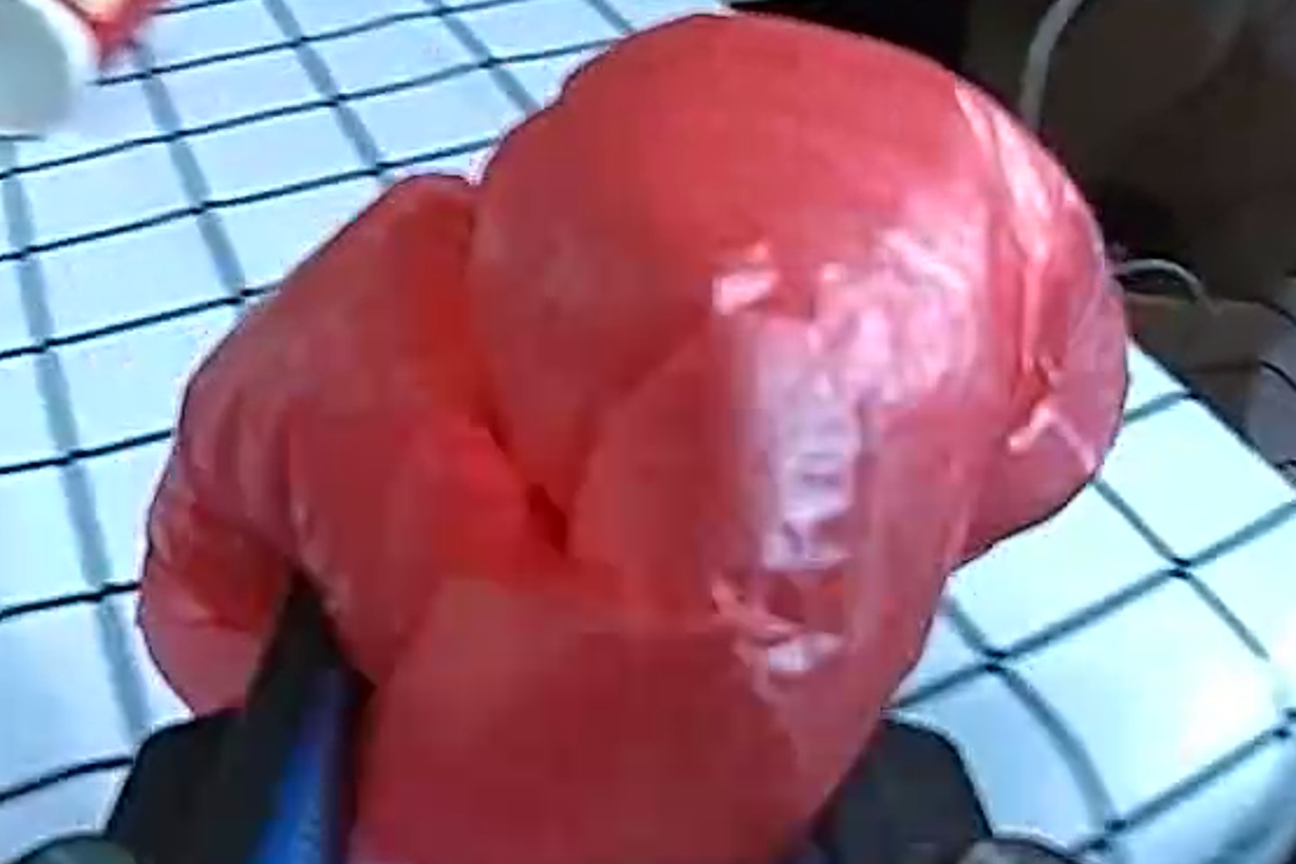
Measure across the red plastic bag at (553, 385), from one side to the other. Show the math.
Actual size ≈ 5.3 cm
Edges: (352, 224), (910, 671)
Size in pixels = √((910 - 352)² + (671 - 224)²) = 715 px
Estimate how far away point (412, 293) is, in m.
0.104
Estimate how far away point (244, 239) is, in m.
0.333
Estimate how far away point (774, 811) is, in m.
0.085
